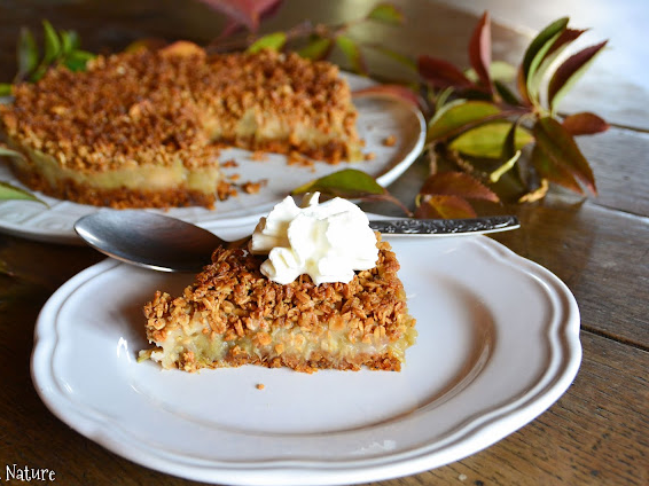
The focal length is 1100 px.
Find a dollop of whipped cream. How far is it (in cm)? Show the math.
Position in the image: (314, 241)
Edge pixels: (251, 241), (375, 240)
Size in pixels = sqrt((375 - 251)**2 + (241 - 240)**2) = 124 px
True size ~ 4.9 cm
Depth = focal length * true size / size in pixels = 1100 * 4.9 / 124 = 43.5 cm
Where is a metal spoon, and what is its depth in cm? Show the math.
Position in the image: (197, 241)
Edge pixels: (87, 241), (517, 224)
Size in pixels = sqrt((517 - 87)**2 + (241 - 224)**2) = 430 px
True size ~ 18.9 cm
Depth = focal length * true size / size in pixels = 1100 * 18.9 / 430 = 48.3 cm
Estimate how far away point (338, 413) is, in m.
0.414
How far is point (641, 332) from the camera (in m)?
0.454
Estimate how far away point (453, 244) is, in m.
0.477
